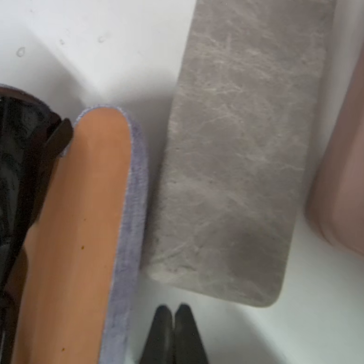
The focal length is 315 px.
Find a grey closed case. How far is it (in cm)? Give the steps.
Pixel: (244, 115)
Opposite edges: (172, 104), (310, 132)
Size in the image = sqrt((310 - 172)^2 + (132 - 104)^2) = 141 px
True size: about 6.4 cm
Depth = focal length * true size / size in the image = 315 * 6.4 / 141 = 14.3 cm
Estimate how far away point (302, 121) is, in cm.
14.5
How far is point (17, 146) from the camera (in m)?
0.129
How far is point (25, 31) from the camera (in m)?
0.174
